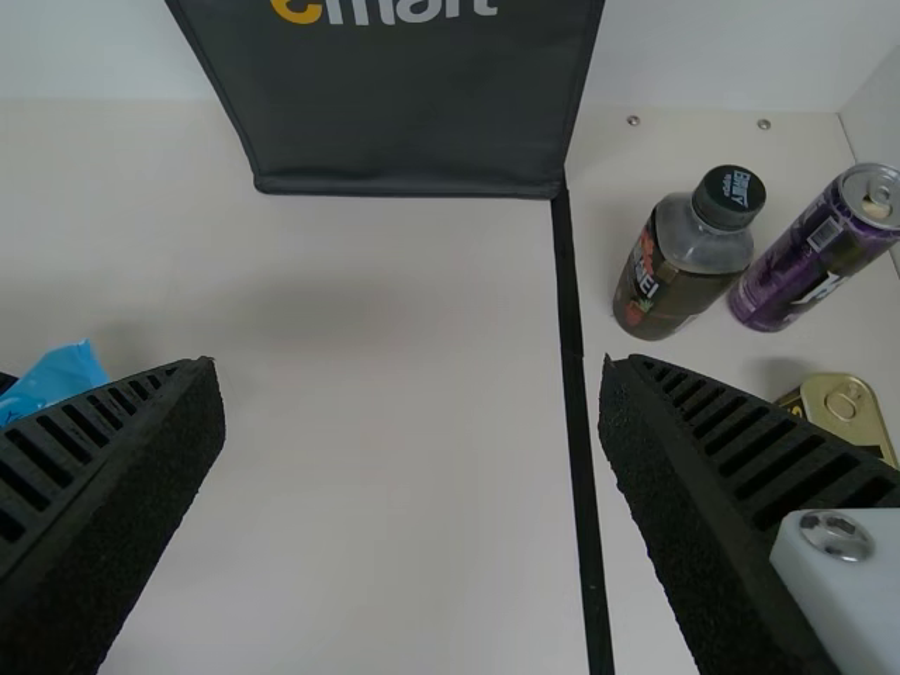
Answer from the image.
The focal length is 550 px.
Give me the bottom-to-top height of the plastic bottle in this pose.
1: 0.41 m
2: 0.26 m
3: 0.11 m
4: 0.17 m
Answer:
4
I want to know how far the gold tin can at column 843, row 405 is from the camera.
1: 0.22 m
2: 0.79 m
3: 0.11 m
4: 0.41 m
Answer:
4
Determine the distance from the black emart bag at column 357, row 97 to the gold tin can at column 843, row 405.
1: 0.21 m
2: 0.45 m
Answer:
2
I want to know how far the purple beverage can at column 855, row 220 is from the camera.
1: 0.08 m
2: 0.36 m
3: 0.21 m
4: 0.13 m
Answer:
2
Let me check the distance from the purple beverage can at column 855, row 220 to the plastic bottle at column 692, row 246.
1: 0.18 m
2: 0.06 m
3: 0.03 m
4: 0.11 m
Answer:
4
